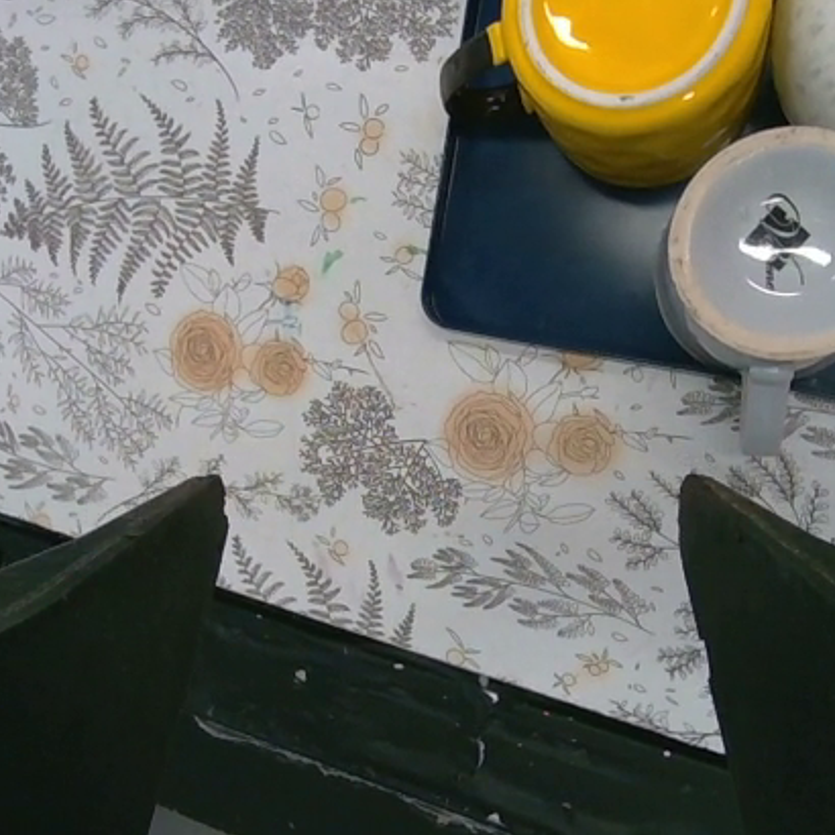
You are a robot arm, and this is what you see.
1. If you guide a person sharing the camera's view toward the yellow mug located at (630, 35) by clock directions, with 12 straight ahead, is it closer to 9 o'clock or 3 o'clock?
3 o'clock.
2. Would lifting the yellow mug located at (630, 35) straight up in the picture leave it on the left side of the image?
No.
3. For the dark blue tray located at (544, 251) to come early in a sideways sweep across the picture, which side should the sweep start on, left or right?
Right.
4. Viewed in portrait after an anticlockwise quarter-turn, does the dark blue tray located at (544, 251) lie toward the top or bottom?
Top.
